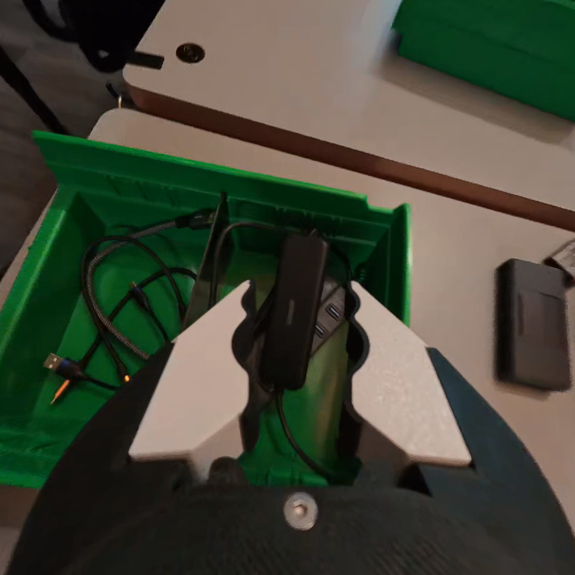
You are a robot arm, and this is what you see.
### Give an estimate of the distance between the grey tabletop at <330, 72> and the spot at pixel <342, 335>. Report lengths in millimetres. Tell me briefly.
Looks like 348 mm.

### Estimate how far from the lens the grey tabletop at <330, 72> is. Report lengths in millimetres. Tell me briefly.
About 403 mm from the camera.

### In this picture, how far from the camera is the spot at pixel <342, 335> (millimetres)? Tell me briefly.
284 mm or so.

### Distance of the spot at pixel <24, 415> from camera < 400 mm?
yep

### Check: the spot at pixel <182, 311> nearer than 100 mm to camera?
nope

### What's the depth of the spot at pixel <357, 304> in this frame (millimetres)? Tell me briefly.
About 114 mm.

